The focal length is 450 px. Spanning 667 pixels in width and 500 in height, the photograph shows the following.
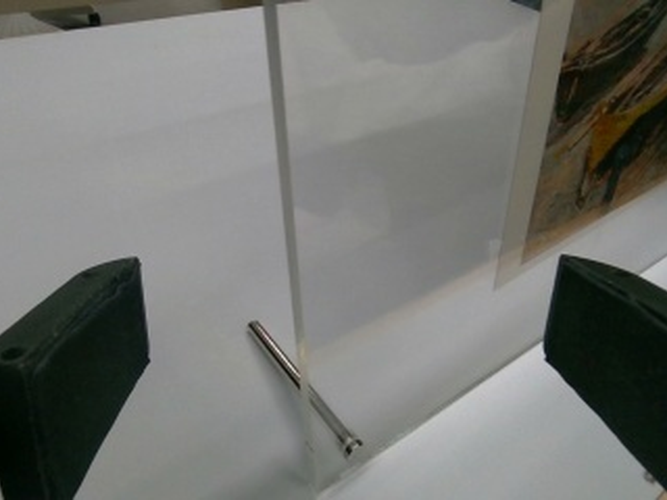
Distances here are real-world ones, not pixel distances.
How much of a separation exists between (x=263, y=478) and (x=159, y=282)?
0.10 metres

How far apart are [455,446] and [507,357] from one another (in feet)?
0.16

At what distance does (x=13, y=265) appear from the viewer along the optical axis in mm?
194

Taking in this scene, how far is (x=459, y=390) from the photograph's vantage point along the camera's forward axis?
18.2 cm

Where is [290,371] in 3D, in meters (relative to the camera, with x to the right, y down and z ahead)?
(-0.017, 0.047, 0.175)

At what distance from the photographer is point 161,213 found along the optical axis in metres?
0.23

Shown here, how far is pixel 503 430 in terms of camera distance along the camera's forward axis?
0.17 meters

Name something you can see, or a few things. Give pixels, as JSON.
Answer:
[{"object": "steel standoff pin", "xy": [303, 388]}]

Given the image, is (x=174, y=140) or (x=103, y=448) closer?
(x=103, y=448)

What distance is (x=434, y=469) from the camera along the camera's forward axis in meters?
0.16

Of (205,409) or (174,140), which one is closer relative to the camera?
(205,409)

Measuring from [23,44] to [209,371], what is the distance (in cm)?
35.7

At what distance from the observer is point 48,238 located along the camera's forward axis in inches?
8.22

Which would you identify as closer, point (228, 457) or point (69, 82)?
point (228, 457)

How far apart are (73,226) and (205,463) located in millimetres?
140

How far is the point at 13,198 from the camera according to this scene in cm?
22.5

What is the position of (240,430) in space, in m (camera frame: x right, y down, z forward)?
(-0.033, 0.064, 0.158)

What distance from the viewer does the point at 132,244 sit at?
213 millimetres
